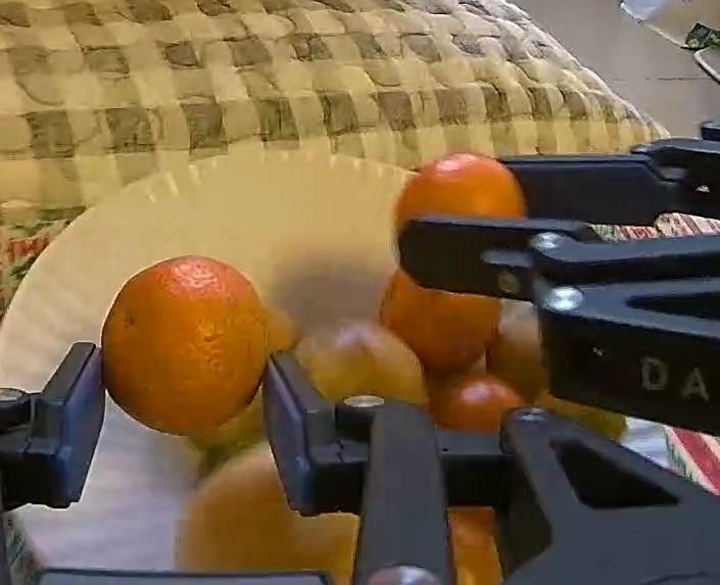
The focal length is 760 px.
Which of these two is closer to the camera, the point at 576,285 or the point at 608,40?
the point at 576,285

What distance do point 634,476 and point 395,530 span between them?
31 millimetres

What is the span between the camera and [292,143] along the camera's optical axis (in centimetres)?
30.7

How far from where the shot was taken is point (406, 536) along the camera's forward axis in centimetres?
7.5

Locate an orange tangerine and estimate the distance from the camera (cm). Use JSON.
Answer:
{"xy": [187, 344], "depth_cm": 14.1}

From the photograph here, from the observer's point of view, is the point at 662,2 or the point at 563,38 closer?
the point at 563,38

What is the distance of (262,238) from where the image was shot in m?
0.277

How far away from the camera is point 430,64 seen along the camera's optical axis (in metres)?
0.356

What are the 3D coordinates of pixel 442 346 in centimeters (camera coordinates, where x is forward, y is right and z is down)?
(25.0, 2.7, 1.8)

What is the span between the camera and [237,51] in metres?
0.306

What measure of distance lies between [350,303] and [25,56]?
0.156 m

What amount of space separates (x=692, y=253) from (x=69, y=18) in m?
0.261

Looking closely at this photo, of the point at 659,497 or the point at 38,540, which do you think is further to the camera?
the point at 38,540

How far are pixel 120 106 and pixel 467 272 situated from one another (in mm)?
155

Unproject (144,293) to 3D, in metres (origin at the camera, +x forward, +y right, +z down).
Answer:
(0.145, -0.042, 0.001)

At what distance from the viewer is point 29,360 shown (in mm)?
202

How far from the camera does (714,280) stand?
130mm

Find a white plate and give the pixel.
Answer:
(103, 278)

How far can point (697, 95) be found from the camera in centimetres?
151.6
